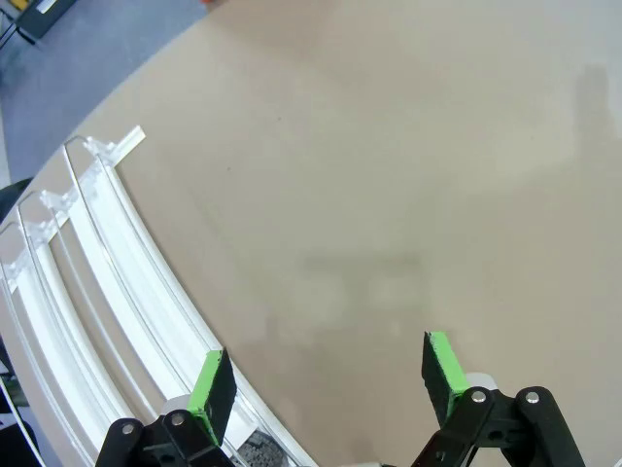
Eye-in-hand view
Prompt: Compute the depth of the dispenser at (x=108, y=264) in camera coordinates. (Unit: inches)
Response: Estimated at 10.6 inches.

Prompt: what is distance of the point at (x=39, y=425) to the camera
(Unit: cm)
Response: It's about 27.0 centimeters away.

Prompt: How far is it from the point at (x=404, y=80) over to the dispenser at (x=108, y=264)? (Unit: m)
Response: ~0.295 meters

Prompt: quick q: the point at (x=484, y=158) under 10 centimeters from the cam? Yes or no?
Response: no

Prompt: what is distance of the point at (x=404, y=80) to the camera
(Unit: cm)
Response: Around 25.7 centimeters.

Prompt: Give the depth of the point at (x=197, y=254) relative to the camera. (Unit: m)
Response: I'd say 0.262 meters.

